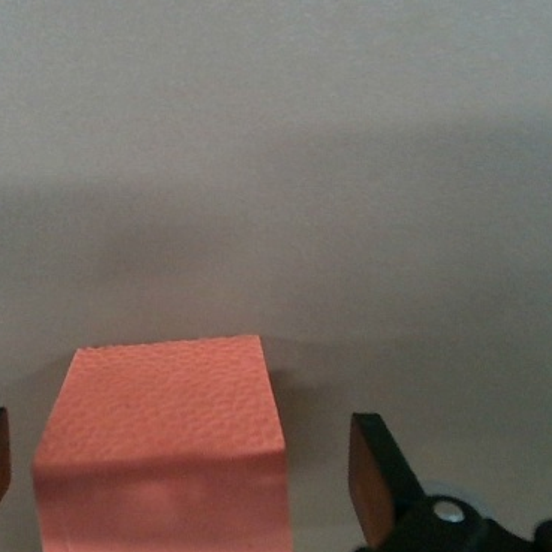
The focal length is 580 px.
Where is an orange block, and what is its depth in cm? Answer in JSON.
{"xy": [160, 455], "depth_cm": 12.9}
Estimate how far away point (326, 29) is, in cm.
16.5
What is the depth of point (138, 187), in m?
0.173
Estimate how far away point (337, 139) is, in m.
0.173
